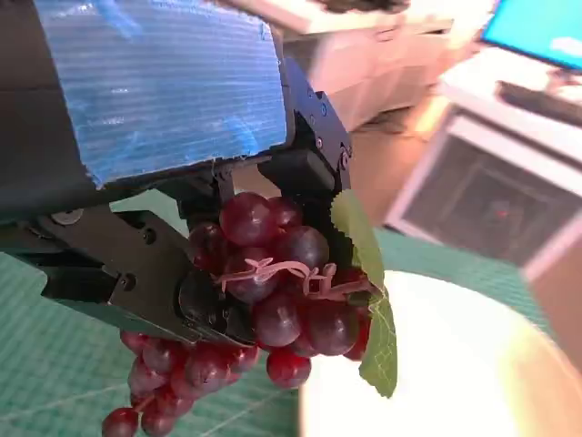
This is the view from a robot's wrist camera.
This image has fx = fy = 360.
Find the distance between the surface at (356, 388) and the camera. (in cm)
about 29.5 cm
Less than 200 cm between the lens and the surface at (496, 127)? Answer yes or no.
yes
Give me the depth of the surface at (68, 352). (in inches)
about 10.1 in
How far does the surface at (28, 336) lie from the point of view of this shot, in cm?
about 25.9 cm
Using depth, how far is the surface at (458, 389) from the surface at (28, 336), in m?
about 0.355 m
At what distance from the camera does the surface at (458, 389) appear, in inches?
about 12.5 in
